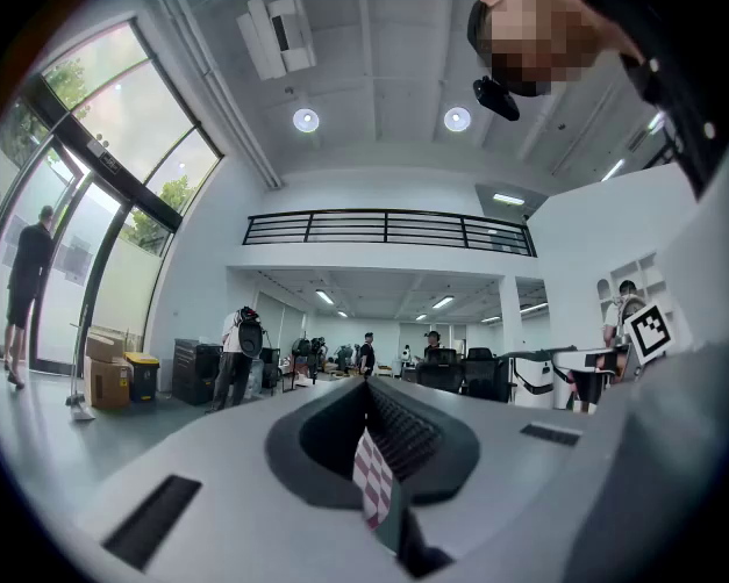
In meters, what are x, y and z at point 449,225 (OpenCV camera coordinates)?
(1.647, -1.276, 3.092)

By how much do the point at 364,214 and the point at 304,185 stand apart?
6.133 feet

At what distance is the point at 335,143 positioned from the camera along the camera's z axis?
3714mm

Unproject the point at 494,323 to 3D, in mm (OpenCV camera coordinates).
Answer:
(5208, 1285, 6030)

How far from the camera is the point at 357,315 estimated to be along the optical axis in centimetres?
701.6

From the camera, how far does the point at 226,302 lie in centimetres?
306.6

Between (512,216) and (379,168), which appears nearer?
(379,168)

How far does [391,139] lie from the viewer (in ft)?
12.109

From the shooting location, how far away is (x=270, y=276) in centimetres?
427.1

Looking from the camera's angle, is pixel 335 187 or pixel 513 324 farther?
pixel 335 187

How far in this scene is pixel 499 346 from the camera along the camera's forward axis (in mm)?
5944

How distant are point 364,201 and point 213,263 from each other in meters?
3.249

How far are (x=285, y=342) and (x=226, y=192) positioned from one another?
470.7cm

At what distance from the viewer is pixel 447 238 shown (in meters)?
2.980

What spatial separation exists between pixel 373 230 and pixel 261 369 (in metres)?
3.841

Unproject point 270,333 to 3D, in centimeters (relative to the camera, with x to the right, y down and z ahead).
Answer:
(-276.5, 125.3, 471.9)

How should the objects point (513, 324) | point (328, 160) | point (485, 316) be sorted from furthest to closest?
point (485, 316) → point (328, 160) → point (513, 324)

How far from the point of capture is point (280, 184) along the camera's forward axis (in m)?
3.763

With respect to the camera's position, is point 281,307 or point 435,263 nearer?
point 435,263

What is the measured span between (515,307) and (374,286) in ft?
9.558

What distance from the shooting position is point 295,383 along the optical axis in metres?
2.333

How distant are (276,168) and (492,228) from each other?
17.340ft

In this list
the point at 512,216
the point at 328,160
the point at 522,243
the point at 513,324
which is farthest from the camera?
the point at 512,216
